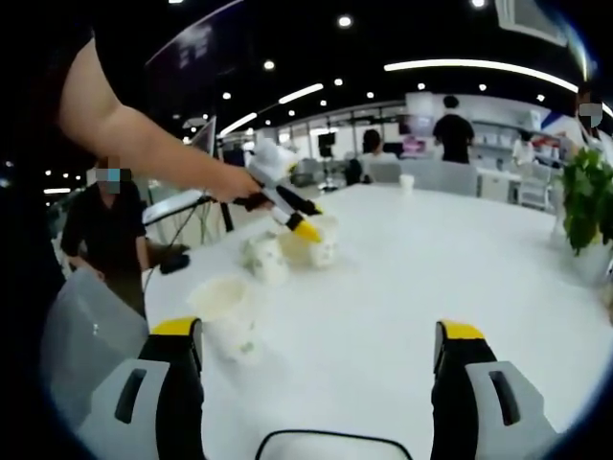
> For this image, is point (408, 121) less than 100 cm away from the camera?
no
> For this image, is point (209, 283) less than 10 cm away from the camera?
no
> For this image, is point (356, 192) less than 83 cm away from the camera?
no
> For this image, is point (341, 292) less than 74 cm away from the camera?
yes
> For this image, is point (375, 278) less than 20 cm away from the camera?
no
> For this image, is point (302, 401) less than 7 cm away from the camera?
no
